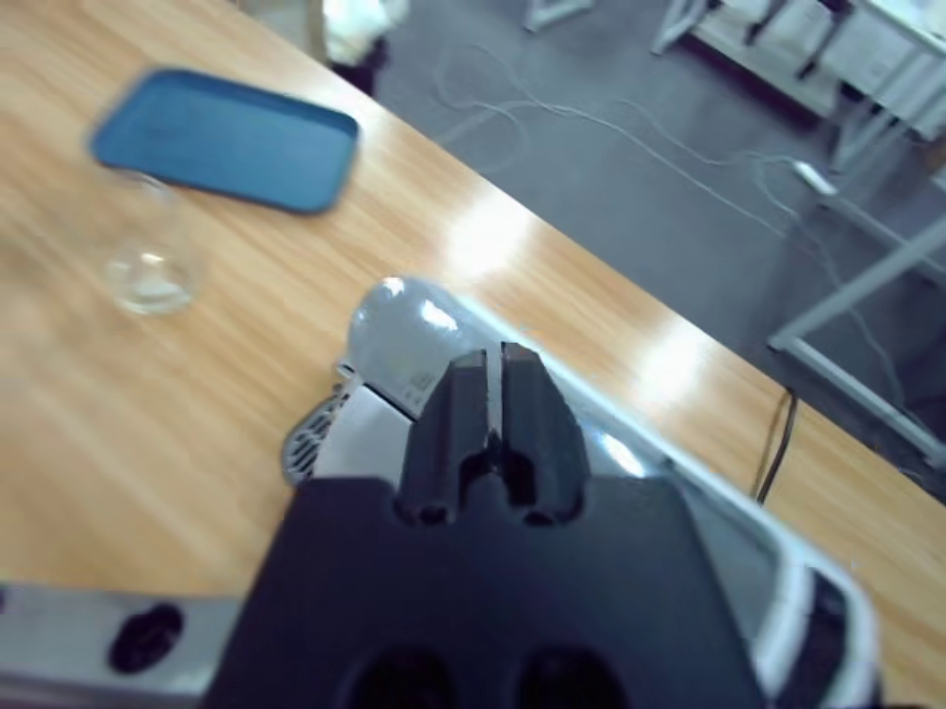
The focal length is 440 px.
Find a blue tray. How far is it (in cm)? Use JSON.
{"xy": [192, 129], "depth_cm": 45.2}
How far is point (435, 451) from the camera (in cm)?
7.7
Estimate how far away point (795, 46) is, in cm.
309.9
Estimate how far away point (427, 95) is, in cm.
190.4
